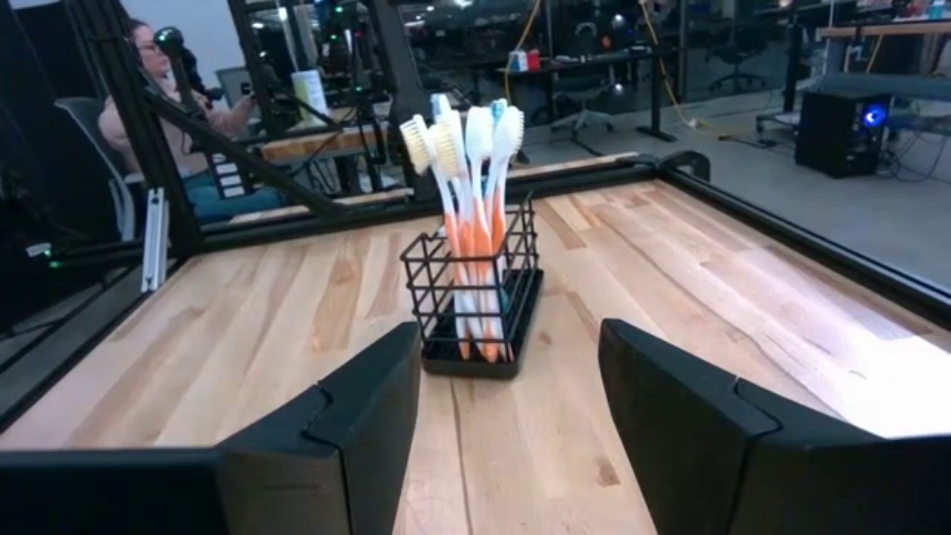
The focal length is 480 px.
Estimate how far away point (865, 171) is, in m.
2.808
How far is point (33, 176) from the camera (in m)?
2.493
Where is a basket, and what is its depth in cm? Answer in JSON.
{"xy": [483, 369], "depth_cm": 36.1}
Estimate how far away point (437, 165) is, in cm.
29.2
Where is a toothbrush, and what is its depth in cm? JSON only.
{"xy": [418, 138], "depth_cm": 29.8}
